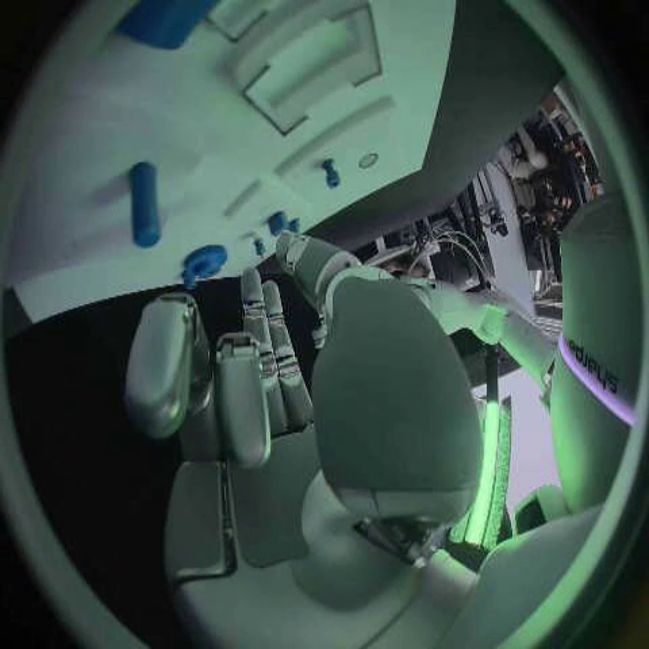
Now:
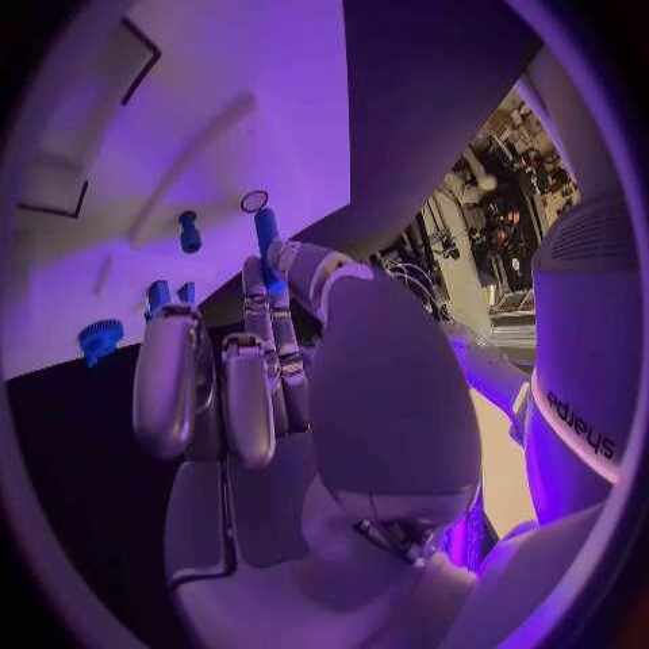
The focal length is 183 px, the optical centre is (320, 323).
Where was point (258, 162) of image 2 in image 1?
[380, 136]
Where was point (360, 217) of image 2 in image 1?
[424, 181]
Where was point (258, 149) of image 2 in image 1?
[384, 129]
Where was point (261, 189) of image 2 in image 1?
[374, 153]
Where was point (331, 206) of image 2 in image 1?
[408, 171]
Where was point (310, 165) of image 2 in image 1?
[406, 142]
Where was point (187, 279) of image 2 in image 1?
[296, 214]
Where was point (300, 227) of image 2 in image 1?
[383, 185]
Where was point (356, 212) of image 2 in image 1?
[422, 177]
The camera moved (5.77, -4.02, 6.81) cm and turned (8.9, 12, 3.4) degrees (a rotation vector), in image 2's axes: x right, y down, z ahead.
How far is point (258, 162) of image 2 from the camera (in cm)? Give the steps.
In image 1: (380, 136)
Lens distortion: too large to triangulate
Estimated depth ≈ 9.6 cm
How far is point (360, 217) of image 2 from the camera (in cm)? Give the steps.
In image 1: (424, 181)
Lens distortion: too large to triangulate
Estimated depth ≈ 27.1 cm
